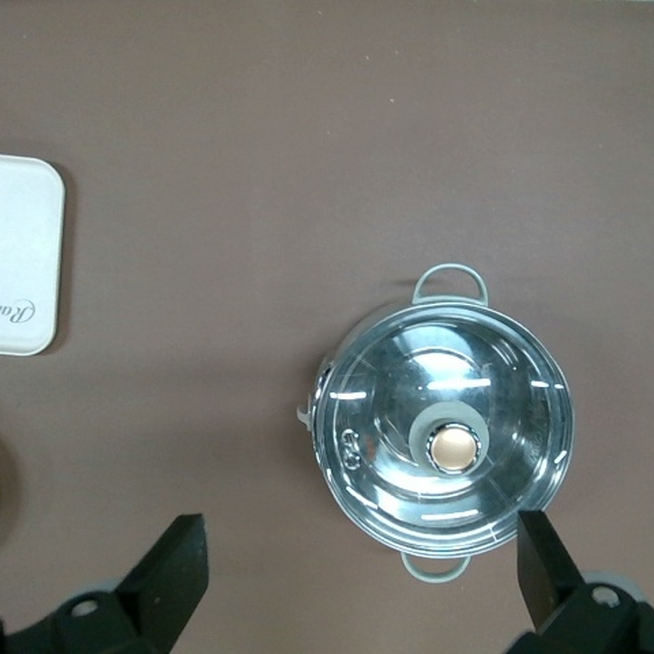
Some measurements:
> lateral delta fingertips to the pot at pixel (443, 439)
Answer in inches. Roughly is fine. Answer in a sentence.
For the fingers to line up with the pot at pixel (443, 439), the hand should shift 2 inches right.
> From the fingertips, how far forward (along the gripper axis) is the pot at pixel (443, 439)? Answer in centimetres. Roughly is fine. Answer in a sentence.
In the pointing direction, the distance still to close between the jaws and the pot at pixel (443, 439) is 27 centimetres.
